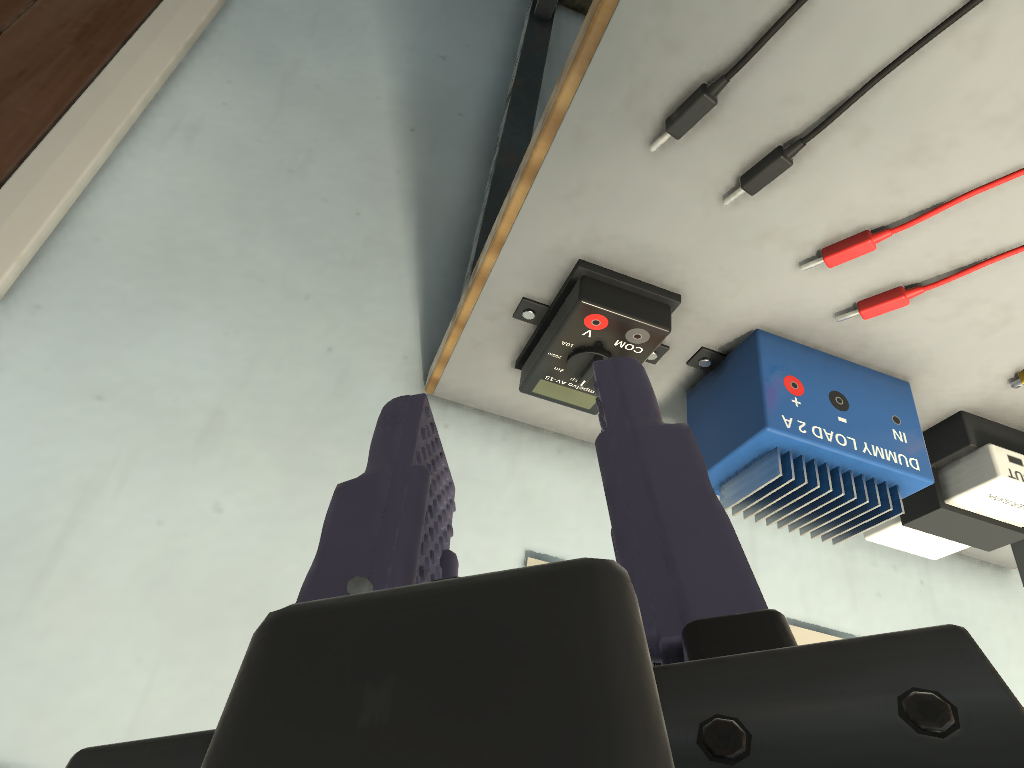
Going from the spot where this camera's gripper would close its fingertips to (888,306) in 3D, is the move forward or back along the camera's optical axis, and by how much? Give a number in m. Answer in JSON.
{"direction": "forward", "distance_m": 0.304}

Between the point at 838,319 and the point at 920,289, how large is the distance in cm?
5.3

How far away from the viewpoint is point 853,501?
48.7 cm

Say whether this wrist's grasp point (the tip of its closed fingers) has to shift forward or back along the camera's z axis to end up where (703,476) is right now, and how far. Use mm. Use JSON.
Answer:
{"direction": "back", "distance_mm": 49}

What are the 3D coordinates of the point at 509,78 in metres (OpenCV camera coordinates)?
(-0.004, -0.427, 0.962)

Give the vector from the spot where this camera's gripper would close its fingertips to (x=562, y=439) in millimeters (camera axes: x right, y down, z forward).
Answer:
(47, 44, 514)

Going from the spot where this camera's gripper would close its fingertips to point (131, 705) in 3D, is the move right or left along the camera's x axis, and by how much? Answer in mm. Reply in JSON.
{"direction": "left", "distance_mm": 250}

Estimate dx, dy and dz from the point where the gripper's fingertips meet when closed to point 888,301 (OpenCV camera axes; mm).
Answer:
(250, -65, 301)

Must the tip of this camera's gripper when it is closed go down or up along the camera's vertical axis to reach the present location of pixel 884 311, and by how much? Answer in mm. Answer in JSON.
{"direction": "up", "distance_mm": 59}

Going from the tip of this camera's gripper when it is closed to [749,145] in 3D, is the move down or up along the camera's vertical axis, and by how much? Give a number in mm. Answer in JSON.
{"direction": "up", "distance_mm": 145}

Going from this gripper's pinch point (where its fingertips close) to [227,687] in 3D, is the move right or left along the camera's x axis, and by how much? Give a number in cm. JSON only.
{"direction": "left", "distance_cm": 19.7}

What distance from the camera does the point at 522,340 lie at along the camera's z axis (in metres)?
0.56

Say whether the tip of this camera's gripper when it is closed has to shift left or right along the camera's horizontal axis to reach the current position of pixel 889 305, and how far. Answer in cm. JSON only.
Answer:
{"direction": "right", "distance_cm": 25.1}

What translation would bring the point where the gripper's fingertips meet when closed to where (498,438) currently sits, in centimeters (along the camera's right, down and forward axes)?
(-1.5, 4.1, 49.0)

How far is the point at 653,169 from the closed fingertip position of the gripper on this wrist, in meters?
0.30

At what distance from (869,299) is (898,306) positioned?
18 mm

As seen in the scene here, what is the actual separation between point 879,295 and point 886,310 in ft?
0.04

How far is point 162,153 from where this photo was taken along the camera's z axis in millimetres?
691

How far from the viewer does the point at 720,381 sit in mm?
536

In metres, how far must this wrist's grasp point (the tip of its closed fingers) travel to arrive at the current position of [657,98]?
0.28
